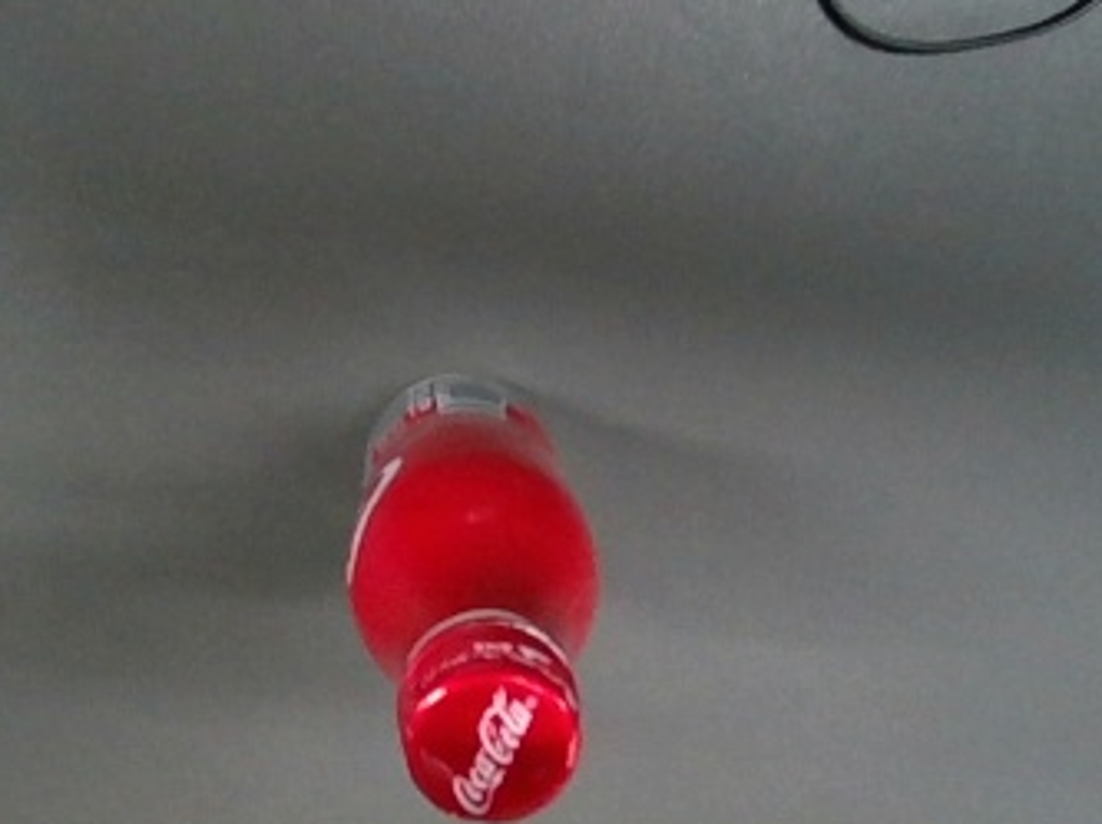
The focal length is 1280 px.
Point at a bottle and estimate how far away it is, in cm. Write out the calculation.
Pixel: (474, 584)
Edges: (349, 597), (597, 597)
Apparent size = 597 − 349 = 248 px
Actual size ≈ 4.7 cm
Distance from the camera = focal length × actual size / apparent size = 1280 × 4.7 / 248 = 24.3 cm
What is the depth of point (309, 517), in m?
0.37
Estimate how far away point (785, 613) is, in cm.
37.7
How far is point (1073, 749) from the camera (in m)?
0.39
